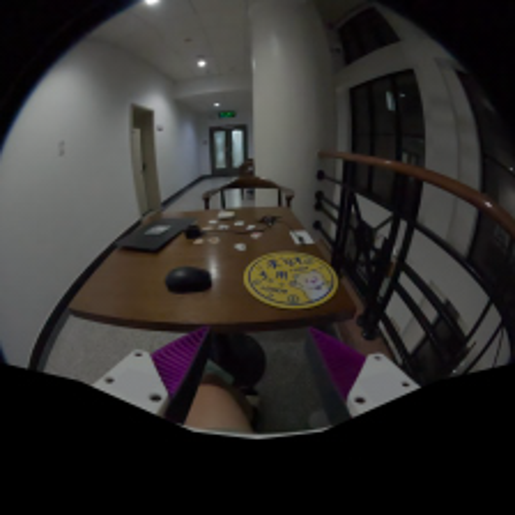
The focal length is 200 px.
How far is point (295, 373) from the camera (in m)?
0.929
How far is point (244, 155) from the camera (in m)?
6.406
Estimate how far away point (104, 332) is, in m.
1.063
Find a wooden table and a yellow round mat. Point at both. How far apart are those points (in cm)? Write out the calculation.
Wooden table: pixel (139, 295), depth ≈ 40.4 cm
Yellow round mat: pixel (290, 281), depth ≈ 44.7 cm
Difference in the image plane ≈ 35.2 cm
Depth difference = 44.7 - 40.4 = 4.3 cm
Distance = √(difference in the image plane² + depth difference²) = √(35.2² + 4.3²) = 35.5 cm
